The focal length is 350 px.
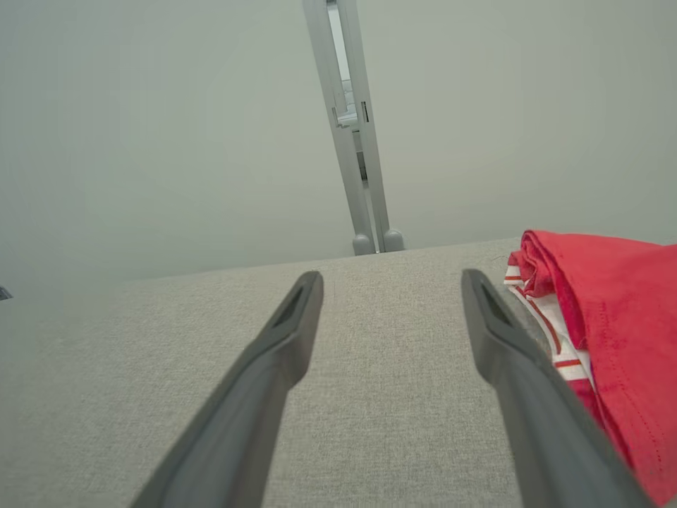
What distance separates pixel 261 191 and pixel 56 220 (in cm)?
50.7

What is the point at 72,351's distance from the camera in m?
0.39

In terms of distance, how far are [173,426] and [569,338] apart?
0.29 metres

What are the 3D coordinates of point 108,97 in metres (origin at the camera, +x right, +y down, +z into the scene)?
(-0.436, -0.297, 0.694)

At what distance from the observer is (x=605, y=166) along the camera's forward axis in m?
0.60

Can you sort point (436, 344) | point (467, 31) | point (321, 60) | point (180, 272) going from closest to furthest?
point (436, 344), point (467, 31), point (321, 60), point (180, 272)

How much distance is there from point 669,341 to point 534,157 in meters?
0.53

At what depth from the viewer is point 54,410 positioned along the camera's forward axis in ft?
1.03

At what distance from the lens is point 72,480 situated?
0.824ft

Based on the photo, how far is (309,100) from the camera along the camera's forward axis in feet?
2.10

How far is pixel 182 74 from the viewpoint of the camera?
65.1 cm

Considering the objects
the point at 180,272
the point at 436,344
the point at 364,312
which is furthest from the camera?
the point at 180,272

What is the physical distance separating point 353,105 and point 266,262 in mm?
405

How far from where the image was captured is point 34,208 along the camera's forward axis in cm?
84.9

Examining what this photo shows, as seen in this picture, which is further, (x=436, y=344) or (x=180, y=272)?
(x=180, y=272)

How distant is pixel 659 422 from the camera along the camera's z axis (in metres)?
0.15

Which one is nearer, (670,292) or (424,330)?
(670,292)

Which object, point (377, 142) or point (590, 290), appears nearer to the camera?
point (590, 290)

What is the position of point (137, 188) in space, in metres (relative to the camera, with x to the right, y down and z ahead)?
(-0.427, -0.140, 0.786)

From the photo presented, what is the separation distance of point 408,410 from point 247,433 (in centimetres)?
19.8

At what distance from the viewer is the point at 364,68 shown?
0.60m

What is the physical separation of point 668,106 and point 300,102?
65.1 centimetres

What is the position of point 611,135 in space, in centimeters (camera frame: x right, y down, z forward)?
(49.5, -21.6, 57.1)
